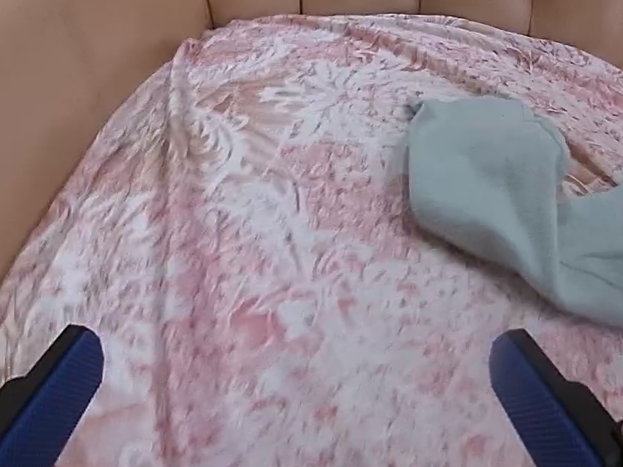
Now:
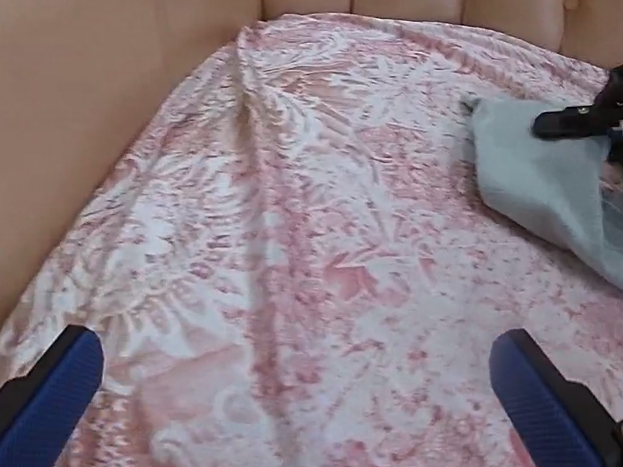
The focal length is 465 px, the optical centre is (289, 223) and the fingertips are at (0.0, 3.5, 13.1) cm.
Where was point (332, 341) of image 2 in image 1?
[234, 397]
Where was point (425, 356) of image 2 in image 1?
[335, 412]
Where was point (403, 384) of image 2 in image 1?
[309, 444]
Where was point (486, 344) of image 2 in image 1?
[409, 395]
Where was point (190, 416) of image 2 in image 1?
out of view
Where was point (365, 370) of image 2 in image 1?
[268, 428]
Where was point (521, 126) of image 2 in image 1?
[466, 130]
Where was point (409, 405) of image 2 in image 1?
out of view
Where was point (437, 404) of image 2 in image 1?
out of view
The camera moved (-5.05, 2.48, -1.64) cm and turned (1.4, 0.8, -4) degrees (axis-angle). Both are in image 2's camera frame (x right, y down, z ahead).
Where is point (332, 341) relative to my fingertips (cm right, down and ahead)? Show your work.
Same point in image 1: (234, 397)
Lens distortion: small
Without the rotation = (234, 397) rotated by (-1.4, -0.8, 4) degrees = (214, 406)
Disparity in x = 214 − 332 = -118 px
Pixels from centre = 214 − 289 = -75 px
Depth = (focal length × move right − pixels from centre × move ahead) / disparity = (465 × (-5.05) − (-75) × (-1.64)) / (-118) = (-2348.25 − 123) / (-118) = -2471.25 / (-118) = 20.9 cm
Right of the camera = (x − centre x) × depth / focal length = (332 − 289) × 20.9 / 465 = 1.9 cm
Down from the camera = (y − centre y) × depth / focal length = (341 − 223) × 20.9 / 465 = 5.3 cm
Offset = (right, down, depth) − fingertips = (1.9, 5.3, 20.9) − (0.0, 3.5, 13.1) = (1.9, 1.8, 7.8) cm
Between the fingers? no
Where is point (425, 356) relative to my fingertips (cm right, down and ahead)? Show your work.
Same point in image 1: (335, 412)
Lens distortion: small
Without the rotation = (335, 412) rotated by (-1.4, -0.8, 4) degrees = (315, 428)
Disparity in x = 315 − 425 = -110 px
Pixels from centre = 315 − 289 = 26 px
Depth = (focal length × move right − pixels from centre × move ahead) / disparity = (465 × (-5.05) − 26 × (-1.64)) / (-110) = (-2348.25 − (-42.64)) / (-110) = -2305.61 / (-110) = 21.0 cm
Right of the camera ≈ 6.5 cm
Down from the camera ≈ 6.3 cm
Offset = (right, down, depth) − fingertips = (6.5, 6.3, 21.0) − (0.0, 3.5, 13.1) = (6.5, 2.8, 7.9) cm
Between the fingers? no
